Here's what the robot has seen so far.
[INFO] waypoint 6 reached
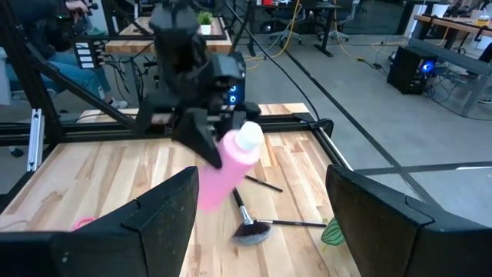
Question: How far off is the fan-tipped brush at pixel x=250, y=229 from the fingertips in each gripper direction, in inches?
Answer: 0.1 to the left, 10.5 down, 10.9 forward

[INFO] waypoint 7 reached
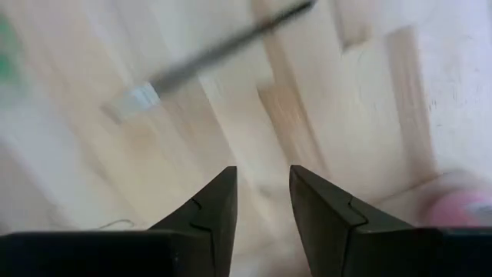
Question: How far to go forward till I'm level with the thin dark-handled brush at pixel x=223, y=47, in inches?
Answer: 2.4

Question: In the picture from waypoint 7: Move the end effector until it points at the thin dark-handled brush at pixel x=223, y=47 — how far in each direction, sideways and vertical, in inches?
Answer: 0.9 to the left, 2.1 up

